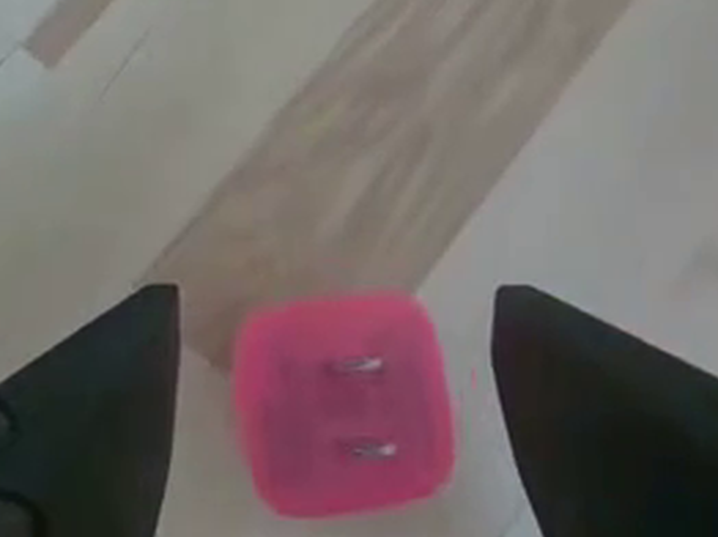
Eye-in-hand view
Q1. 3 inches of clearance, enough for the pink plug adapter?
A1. Yes

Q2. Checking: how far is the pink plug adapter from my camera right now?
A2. 5.6 inches

